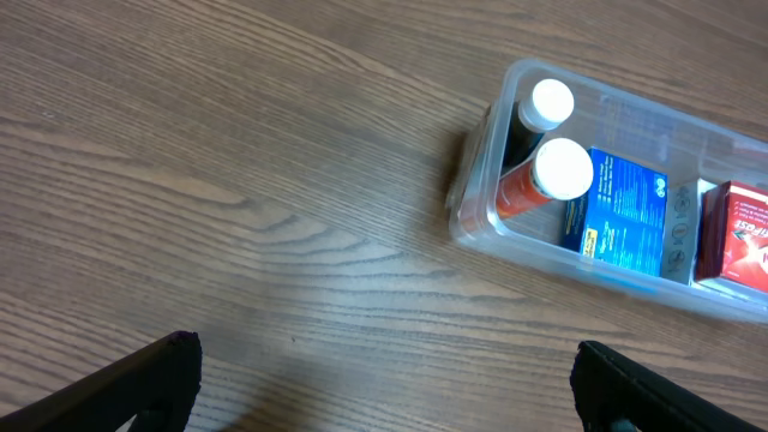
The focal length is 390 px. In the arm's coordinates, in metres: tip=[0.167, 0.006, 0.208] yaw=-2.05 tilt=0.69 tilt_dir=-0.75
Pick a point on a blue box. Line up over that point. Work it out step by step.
Blue box: pixel (615, 216)
Spot straight below the gripper: (324, 315)
Gap right in the image ≈ 0.242 m
Gap up in the image ≈ 0.083 m
Image right, in the arm's axes = (cos(yaw), sin(yaw)) = (cos(-2.05), sin(-2.05)) = (-0.461, -0.887)
Image up, in the arm's axes = (-sin(yaw), cos(yaw)) = (0.887, -0.461)
Move = gap right · image right + gap up · image up = 0.242 · (-0.461, -0.887) + 0.083 · (0.887, -0.461) = (-0.038, -0.253) m
Target = tip + move = (0.167, 0.006) + (-0.038, -0.253) = (0.129, -0.247) m
Length of the move = √((-0.038)² + (-0.253)²) = 0.256 m
Lined up to begin with (within 0.02 m)? 0.256 ≥ 0.02, so no
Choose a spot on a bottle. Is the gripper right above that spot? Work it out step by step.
Bottle: pixel (553, 178)
Spot straight below the gripper: (324, 315)
Gap right in the image ≈ 0.109 m
Gap up in the image ≈ 0.077 m
Image right, in the arm's axes = (cos(yaw), sin(yaw)) = (cos(-2.05), sin(-2.05)) = (-0.461, -0.887)
Image up, in the arm's axes = (-sin(yaw), cos(yaw)) = (0.887, -0.461)
Move = gap right · image right + gap up · image up = 0.109 · (-0.461, -0.887) + 0.077 · (0.887, -0.461) = (0.018, -0.132) m
Target = tip + move = (0.167, 0.006) + (0.018, -0.132) = (0.185, -0.126) m
Length of the move = √(0.018² + (-0.132)²) = 0.133 m
Lined up (within 0.02 m)? 0.133 ≥ 0.02, so no
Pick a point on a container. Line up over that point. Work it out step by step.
Container: pixel (619, 124)
Spot straight below the gripper: (324, 315)
Gap right in the image ≈ 0.220 m
Gap up in the image ≈ 0.148 m
Image right, in the arm's axes = (cos(yaw), sin(yaw)) = (cos(-2.05), sin(-2.05)) = (-0.461, -0.887)
Image up, in the arm's axes = (-sin(yaw), cos(yaw)) = (0.887, -0.461)
Move = gap right · image right + gap up · image up = 0.220 · (-0.461, -0.887) + 0.148 · (0.887, -0.461) = (0.030, -0.263) m
Target = tip + move = (0.167, 0.006) + (0.030, -0.263) = (0.197, -0.257) m
Length of the move = √(0.030² + (-0.263)²) = 0.265 m
Lined up to begin with (within 0.02 m)? 0.265 ≥ 0.02, so no
